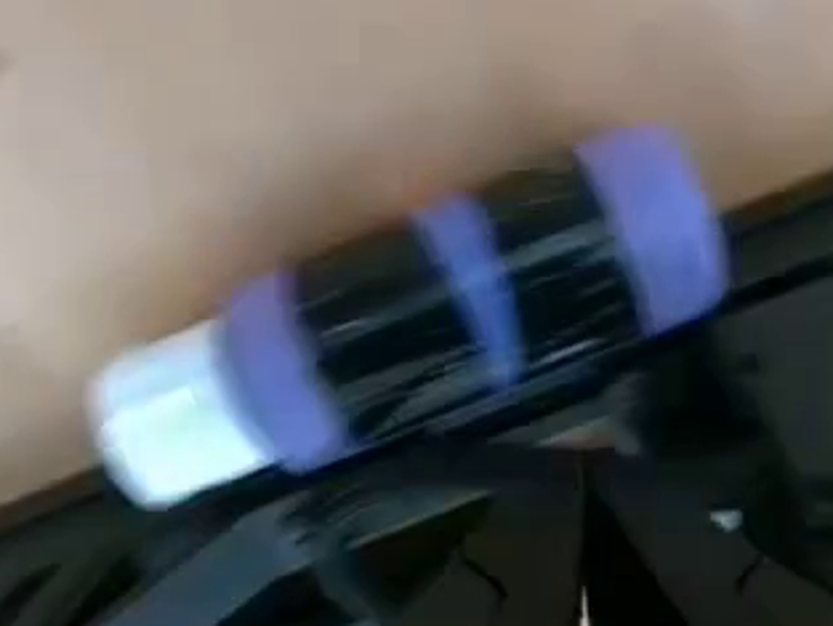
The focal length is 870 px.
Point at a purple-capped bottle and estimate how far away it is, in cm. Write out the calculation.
Location: (554, 265)
Opposite edges: (368, 236), (441, 414)
Apparent size = sqrt((441 - 368)^2 + (414 - 236)^2) = 192 px
Physical size ≈ 2.9 cm
Distance = focal length * physical size / apparent size = 870 * 2.9 / 192 = 13.1 cm
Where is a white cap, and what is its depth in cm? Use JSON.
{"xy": [176, 438], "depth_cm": 13.2}
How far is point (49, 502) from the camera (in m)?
0.17
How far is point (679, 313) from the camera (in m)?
0.13
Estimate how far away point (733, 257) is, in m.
0.15
